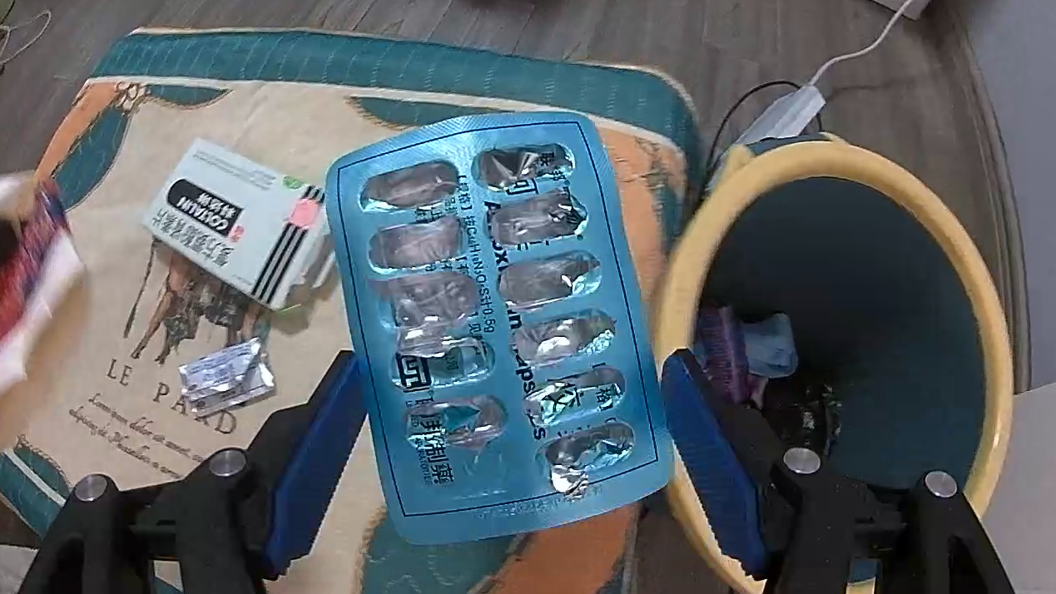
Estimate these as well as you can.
In reality, the teal blister pack is 7 centimeters wide.
Given the teal blister pack and the round waste bin, the farther one from the lens is the round waste bin.
Going straight from the teal blister pack at pixel (496,322) to the round waste bin at pixel (820,232) covers 27 centimeters.
